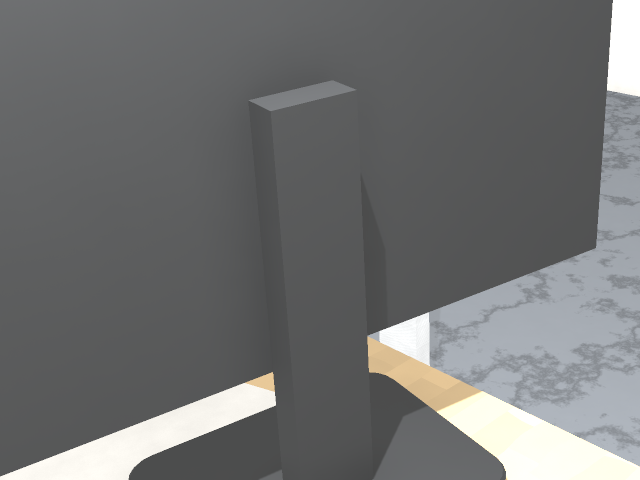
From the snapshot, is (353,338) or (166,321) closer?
(166,321)

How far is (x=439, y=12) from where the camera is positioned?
605mm

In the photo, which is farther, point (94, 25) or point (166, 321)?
point (166, 321)

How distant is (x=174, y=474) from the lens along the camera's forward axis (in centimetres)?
69.2

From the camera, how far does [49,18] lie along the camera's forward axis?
1.580 ft

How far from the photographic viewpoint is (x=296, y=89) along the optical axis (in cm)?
56.6

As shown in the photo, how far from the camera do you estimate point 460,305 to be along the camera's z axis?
262.4cm

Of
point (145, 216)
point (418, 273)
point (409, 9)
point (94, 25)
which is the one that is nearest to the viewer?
point (94, 25)

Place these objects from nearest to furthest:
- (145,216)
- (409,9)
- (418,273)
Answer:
(145,216) < (409,9) < (418,273)

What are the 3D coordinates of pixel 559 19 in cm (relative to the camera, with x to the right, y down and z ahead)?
(15.7, -14.4, 65.9)

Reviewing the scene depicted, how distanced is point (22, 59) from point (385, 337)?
1.659 m

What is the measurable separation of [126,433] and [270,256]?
9.68 inches

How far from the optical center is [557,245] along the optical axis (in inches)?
28.94

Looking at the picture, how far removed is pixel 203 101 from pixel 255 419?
0.953 feet

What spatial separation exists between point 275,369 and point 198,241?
0.346ft

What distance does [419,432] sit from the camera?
0.719 metres

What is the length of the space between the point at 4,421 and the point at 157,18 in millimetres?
229

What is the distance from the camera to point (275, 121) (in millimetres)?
538

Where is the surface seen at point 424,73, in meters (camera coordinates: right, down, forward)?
(0.064, -0.101, 0.615)

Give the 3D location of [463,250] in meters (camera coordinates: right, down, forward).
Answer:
(0.097, 0.007, 0.685)

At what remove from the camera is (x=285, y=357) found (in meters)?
0.607

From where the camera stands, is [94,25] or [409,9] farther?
[409,9]

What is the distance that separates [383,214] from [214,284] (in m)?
0.121
